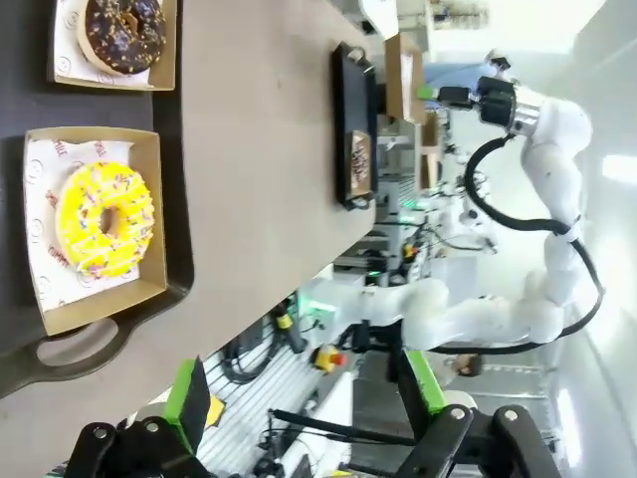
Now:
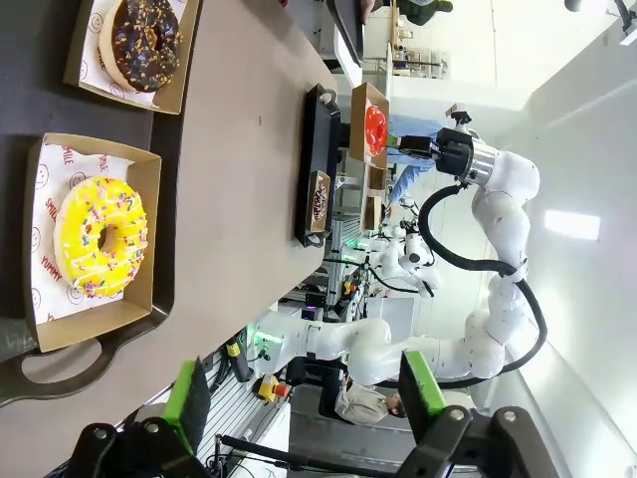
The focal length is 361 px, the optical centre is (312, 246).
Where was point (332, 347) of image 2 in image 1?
[387, 312]
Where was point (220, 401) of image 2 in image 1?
[274, 375]
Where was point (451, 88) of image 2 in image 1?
[493, 36]
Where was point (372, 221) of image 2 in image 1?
[428, 180]
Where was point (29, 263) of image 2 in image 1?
[29, 253]
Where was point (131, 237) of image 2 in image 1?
[133, 216]
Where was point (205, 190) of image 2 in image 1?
[224, 162]
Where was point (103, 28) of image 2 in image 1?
[78, 23]
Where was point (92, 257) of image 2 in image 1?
[92, 240]
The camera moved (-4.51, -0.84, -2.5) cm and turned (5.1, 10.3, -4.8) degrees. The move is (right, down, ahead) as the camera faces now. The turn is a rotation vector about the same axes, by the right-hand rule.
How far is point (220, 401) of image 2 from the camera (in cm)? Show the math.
Same point in image 1: (274, 375)
Lens distortion: too large to triangulate
Depth by eye ≈ 85.5 cm
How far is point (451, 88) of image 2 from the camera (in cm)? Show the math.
Same point in image 1: (493, 36)
Lens distortion: too large to triangulate
Depth by eye ≈ 375.2 cm
